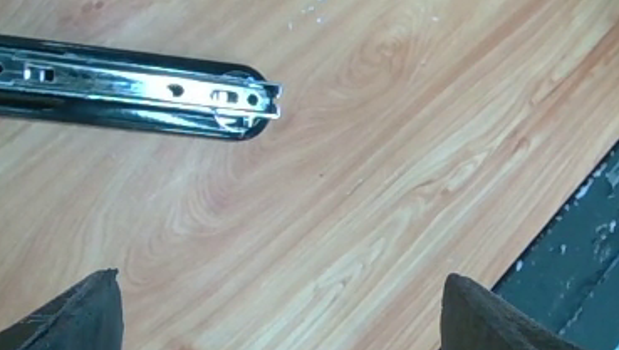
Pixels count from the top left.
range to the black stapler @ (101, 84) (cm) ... 29
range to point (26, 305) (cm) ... 30
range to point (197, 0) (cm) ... 34
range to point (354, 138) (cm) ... 40
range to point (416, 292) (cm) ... 42
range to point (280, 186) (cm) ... 37
